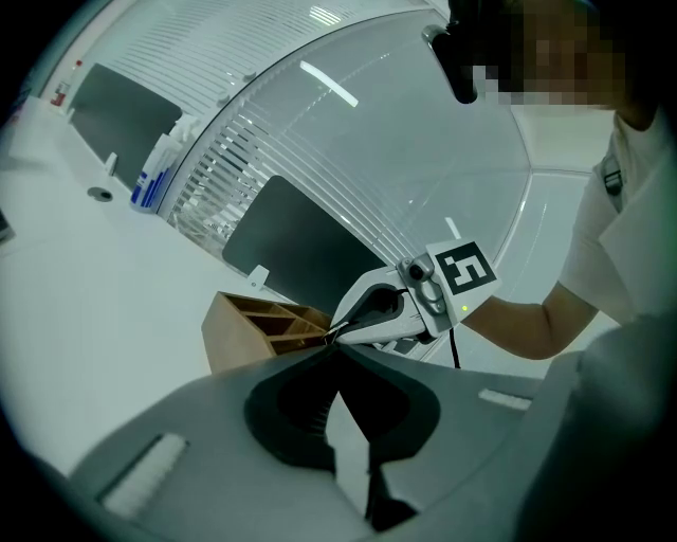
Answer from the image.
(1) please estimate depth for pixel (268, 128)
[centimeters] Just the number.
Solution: 29.7
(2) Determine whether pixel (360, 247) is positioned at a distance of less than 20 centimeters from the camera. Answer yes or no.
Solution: No.
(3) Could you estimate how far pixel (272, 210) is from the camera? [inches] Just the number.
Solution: 12.9
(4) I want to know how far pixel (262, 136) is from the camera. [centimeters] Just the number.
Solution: 30.1
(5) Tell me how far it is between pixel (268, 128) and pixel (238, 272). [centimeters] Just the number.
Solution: 36.3
